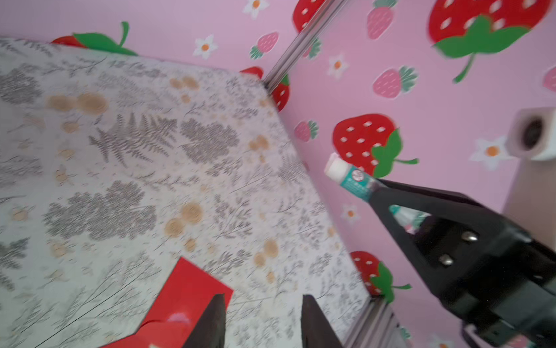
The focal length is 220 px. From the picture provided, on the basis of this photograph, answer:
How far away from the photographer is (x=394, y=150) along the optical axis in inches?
22.30

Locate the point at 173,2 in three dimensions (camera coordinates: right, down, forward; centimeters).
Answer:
(-18.2, -27.7, 38.0)

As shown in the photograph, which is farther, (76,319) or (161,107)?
(161,107)

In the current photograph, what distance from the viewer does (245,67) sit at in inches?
24.81

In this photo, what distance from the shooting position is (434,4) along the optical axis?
47.3 cm

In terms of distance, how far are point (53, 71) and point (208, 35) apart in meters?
0.276

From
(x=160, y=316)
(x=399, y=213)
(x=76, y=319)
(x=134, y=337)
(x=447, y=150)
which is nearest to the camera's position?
(x=399, y=213)

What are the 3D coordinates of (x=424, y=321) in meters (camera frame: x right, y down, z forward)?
(0.369, 0.349, 0.575)

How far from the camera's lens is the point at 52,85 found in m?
0.316

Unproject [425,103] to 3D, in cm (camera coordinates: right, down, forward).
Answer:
(32.7, -14.6, 51.0)

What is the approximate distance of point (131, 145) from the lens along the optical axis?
1.147ft

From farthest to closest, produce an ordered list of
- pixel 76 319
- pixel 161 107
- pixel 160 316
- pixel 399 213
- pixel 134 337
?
pixel 161 107 → pixel 160 316 → pixel 134 337 → pixel 76 319 → pixel 399 213

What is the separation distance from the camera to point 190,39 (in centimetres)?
45.7

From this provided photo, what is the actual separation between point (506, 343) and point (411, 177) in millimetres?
462

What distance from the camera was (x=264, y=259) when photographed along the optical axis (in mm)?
427

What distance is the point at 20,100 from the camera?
0.938 feet

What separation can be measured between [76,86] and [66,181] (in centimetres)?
15.2

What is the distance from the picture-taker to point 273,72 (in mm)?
702

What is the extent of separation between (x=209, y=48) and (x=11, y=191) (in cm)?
41.9

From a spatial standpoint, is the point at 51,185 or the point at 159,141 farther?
the point at 159,141

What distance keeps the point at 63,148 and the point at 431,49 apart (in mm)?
684

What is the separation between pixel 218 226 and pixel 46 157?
25.3 cm

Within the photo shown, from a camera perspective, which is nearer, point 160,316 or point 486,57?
point 160,316
